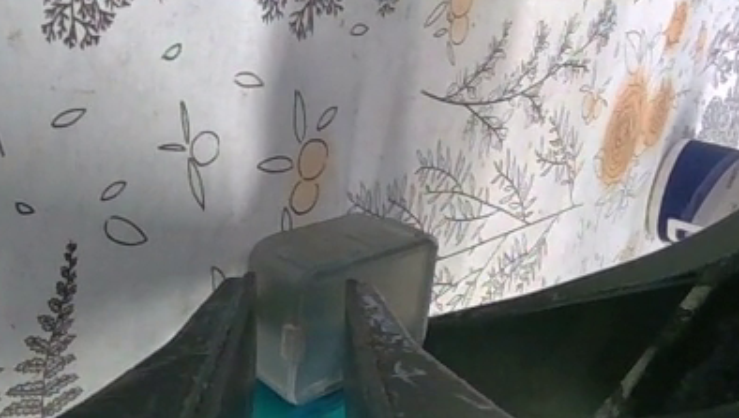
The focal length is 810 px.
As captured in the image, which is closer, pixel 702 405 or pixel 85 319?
pixel 85 319

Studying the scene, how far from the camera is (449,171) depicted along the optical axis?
0.218 meters

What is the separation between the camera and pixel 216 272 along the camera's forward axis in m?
0.154

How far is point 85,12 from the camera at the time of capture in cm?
11.3

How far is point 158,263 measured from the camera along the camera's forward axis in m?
0.139

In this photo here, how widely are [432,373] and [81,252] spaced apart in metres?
0.061

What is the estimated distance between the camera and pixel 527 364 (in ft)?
0.606

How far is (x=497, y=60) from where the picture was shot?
0.729ft

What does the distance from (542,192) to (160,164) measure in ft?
0.562

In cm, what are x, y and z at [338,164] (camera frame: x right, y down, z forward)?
(-0.7, -1.0, 17.6)

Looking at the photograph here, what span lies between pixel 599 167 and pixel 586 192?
12mm

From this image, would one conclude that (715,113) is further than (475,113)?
Yes

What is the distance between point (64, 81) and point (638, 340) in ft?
0.424

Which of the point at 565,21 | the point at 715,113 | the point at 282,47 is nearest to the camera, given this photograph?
the point at 282,47

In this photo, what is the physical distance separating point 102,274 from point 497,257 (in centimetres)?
15.7

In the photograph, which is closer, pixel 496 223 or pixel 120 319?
pixel 120 319

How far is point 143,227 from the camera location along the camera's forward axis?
13.4cm

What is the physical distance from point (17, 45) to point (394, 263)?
0.083 metres

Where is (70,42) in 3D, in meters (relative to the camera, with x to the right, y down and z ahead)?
(-0.043, -0.024, 0.113)

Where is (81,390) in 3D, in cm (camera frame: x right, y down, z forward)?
(-4.9, 3.1, 13.4)

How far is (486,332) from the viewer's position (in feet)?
0.603

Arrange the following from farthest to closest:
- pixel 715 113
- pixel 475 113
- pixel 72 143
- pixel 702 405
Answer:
pixel 715 113, pixel 475 113, pixel 702 405, pixel 72 143

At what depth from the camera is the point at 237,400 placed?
106 millimetres
